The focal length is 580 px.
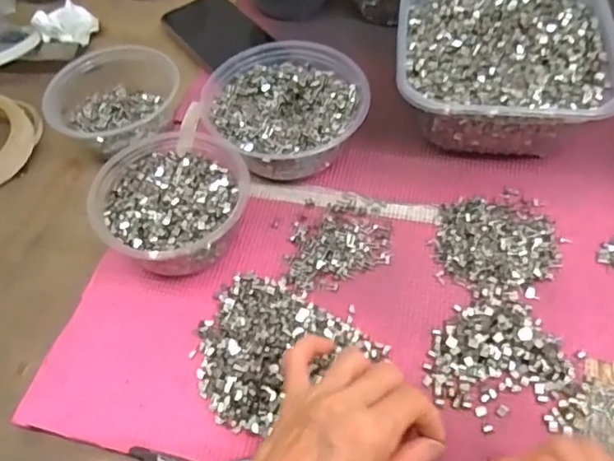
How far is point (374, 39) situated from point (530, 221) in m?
0.26

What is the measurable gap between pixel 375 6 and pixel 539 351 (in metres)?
0.38

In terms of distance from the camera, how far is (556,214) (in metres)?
0.46

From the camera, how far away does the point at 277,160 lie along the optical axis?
17.72 inches

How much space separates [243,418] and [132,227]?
155 millimetres

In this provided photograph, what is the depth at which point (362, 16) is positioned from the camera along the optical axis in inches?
24.46

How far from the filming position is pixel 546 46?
1.645ft

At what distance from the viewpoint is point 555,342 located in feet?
1.29

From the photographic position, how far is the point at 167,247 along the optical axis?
0.41m

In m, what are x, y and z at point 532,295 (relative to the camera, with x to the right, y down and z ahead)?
(0.164, 0.047, 0.420)

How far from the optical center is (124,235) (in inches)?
16.22

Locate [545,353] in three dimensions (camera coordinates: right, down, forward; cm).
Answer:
(16.1, 8.3, 39.0)

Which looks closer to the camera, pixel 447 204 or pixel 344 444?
pixel 344 444

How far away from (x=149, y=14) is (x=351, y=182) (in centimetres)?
35.5

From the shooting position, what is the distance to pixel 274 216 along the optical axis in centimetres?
47.7

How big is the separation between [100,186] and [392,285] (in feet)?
0.76

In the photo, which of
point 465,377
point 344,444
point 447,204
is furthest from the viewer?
point 447,204

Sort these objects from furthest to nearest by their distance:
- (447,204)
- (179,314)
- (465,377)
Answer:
(447,204) > (179,314) > (465,377)

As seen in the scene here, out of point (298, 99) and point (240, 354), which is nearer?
point (240, 354)

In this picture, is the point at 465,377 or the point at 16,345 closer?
the point at 465,377

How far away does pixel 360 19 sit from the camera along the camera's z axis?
2.039ft

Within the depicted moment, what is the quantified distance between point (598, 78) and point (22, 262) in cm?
48.9

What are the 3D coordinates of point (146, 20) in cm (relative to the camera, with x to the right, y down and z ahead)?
(-18.6, -24.2, 66.5)
